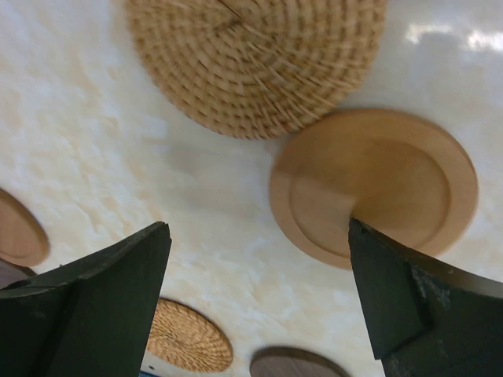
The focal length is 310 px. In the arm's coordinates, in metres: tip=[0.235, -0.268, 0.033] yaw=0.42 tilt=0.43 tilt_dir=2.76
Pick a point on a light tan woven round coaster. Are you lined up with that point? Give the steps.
Light tan woven round coaster: pixel (254, 68)
Going straight down, the gripper lands at: (268, 207)
Gap right in the picture ≈ -0.006 m
Gap up in the picture ≈ 0.070 m
Picture right, in the arm's axes = (cos(yaw), sin(yaw)) = (cos(0.42), sin(0.42)) = (0.913, 0.408)
Picture up, in the arm's axes = (-sin(yaw), cos(yaw)) = (-0.408, 0.913)
Move = gap right × picture right + gap up × picture up = -0.006 × (0.913, 0.408) + 0.070 × (-0.408, 0.913) = (-0.034, 0.061) m
New position = tip + move = (0.235, -0.268) + (-0.034, 0.061) = (0.201, -0.207) m
Distance to move = √((-0.034)² + 0.061²) = 0.070 m
Lined up (within 0.02 m)? 0.070 ≥ 0.02, so no
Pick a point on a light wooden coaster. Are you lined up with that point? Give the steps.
Light wooden coaster: pixel (385, 168)
Going straight down, the gripper lands at: (268, 207)
Gap right in the picture ≈ 0.052 m
Gap up in the picture ≈ 0.031 m
Picture right, in the arm's axes = (cos(yaw), sin(yaw)) = (cos(0.42), sin(0.42)) = (0.913, 0.408)
Picture up, in the arm's axes = (-sin(yaw), cos(yaw)) = (-0.408, 0.913)
Move = gap right × picture right + gap up × picture up = 0.052 × (0.913, 0.408) + 0.031 × (-0.408, 0.913) = (0.035, 0.050) m
New position = tip + move = (0.235, -0.268) + (0.035, 0.050) = (0.270, -0.218) m
Distance to move = √(0.035² + 0.050²) = 0.061 m
Lined up (within 0.02 m)? 0.061 ≥ 0.02, so no
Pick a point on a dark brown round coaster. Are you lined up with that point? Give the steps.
Dark brown round coaster: pixel (275, 361)
Going straight down, the gripper lands at: (268, 207)
Gap right in the picture ≈ 0.007 m
Gap up in the picture ≈ -0.152 m
Picture right, in the arm's axes = (cos(yaw), sin(yaw)) = (cos(0.42), sin(0.42)) = (0.913, 0.408)
Picture up, in the arm's axes = (-sin(yaw), cos(yaw)) = (-0.408, 0.913)
Move = gap right × picture right + gap up × picture up = 0.007 × (0.913, 0.408) + (-0.152) × (-0.408, 0.913) = (0.068, -0.136) m
New position = tip + move = (0.235, -0.268) + (0.068, -0.136) = (0.303, -0.404) m
Distance to move = √(0.068² + (-0.136)²) = 0.152 m
Lined up (within 0.02 m)? 0.152 ≥ 0.02, so no
